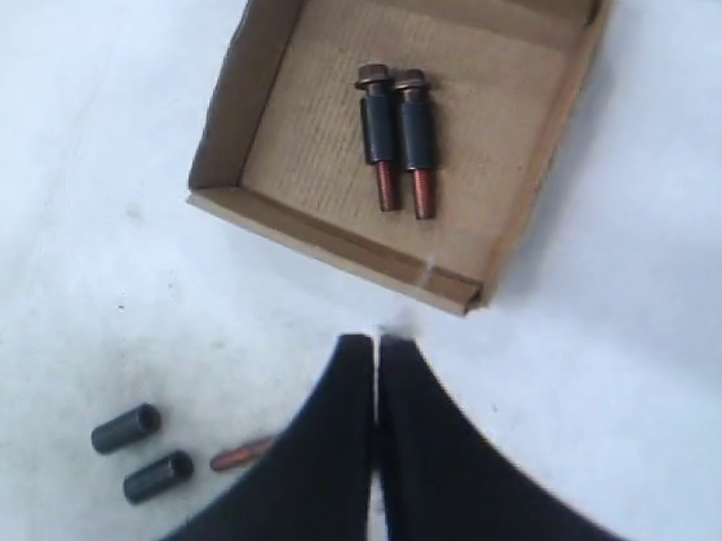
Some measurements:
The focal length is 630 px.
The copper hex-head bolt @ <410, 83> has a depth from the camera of 297 millimeters.
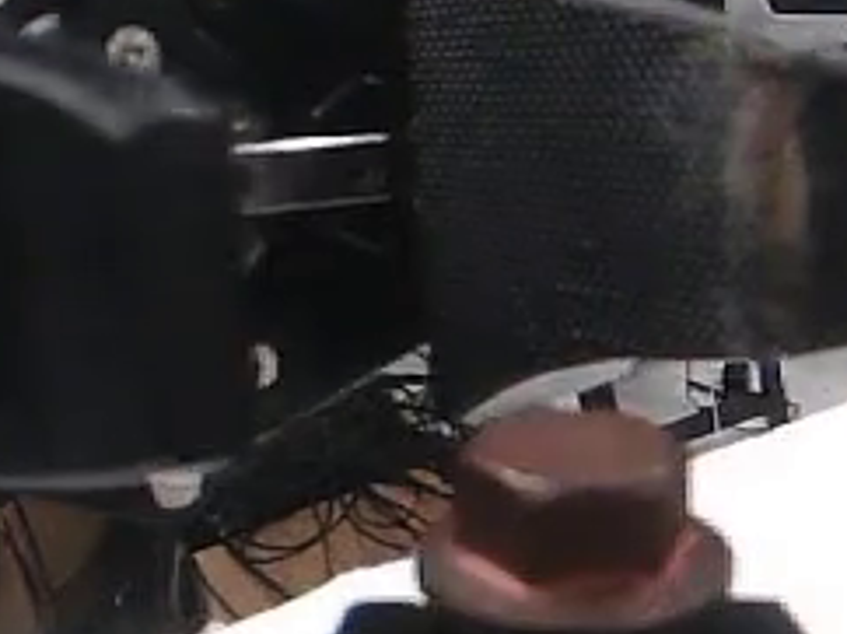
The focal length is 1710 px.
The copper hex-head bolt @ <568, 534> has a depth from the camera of 104 millimeters.
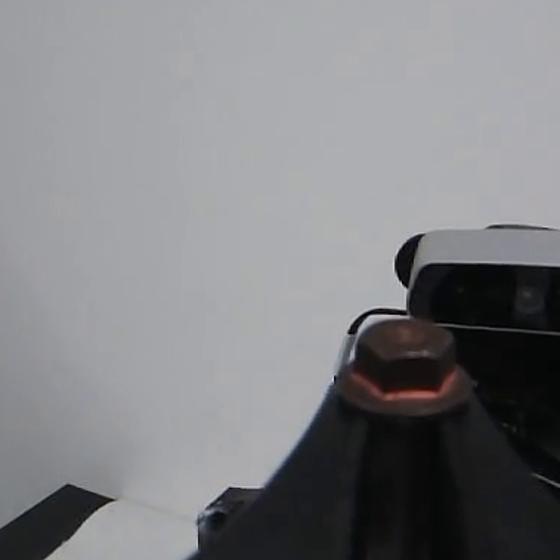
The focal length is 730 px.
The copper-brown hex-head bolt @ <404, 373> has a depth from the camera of 107 millimeters.
